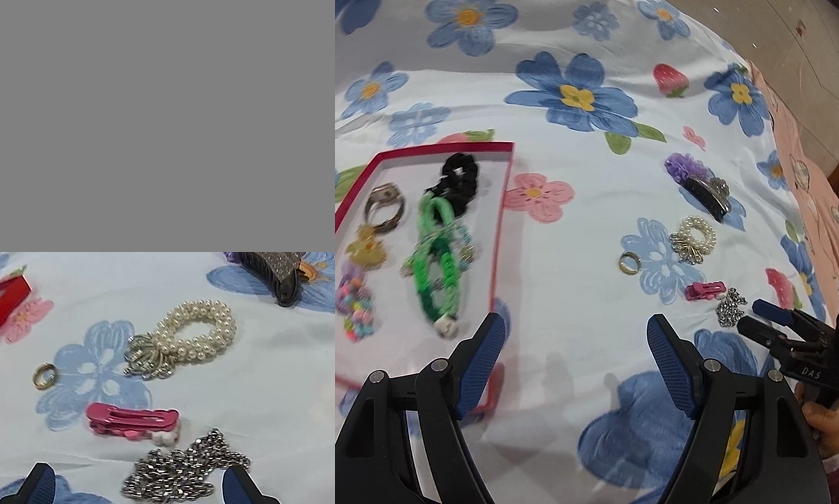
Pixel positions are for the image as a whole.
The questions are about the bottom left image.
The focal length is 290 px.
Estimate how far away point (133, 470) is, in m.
0.159
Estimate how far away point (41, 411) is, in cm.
21.2
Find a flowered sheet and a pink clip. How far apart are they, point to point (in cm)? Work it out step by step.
Flowered sheet: at (295, 398), depth ≈ 15.4 cm
Pink clip: at (130, 418), depth ≈ 17.5 cm
Gap across the image ≈ 9.8 cm
Depth gap = 17.5 - 15.4 = 2.1 cm
Total distance = sqrt(gap across the image^2 + depth gap^2) = sqrt(9.8^2 + 2.1^2) = 10.0 cm
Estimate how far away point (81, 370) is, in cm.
22.8
